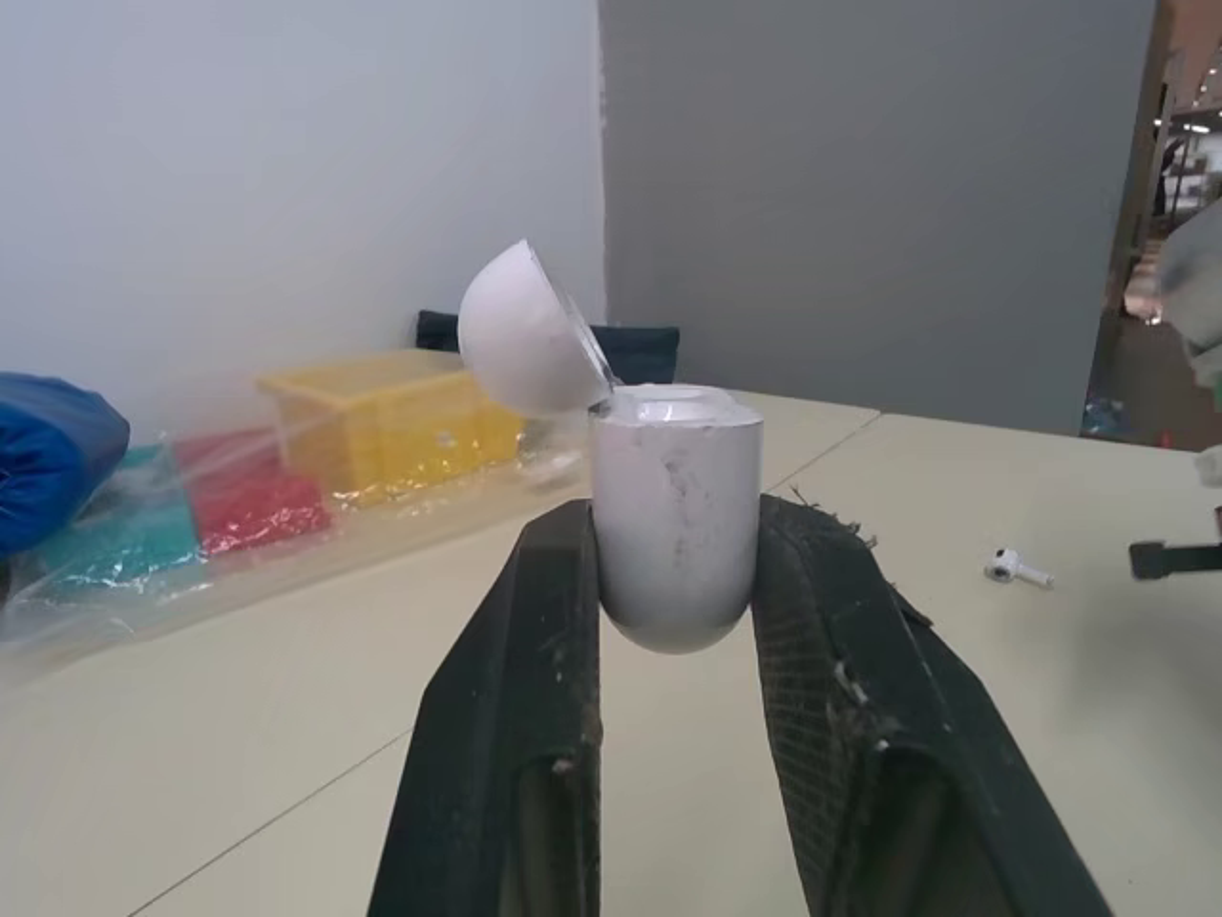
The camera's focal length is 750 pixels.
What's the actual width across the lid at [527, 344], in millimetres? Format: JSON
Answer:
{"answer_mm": 15}
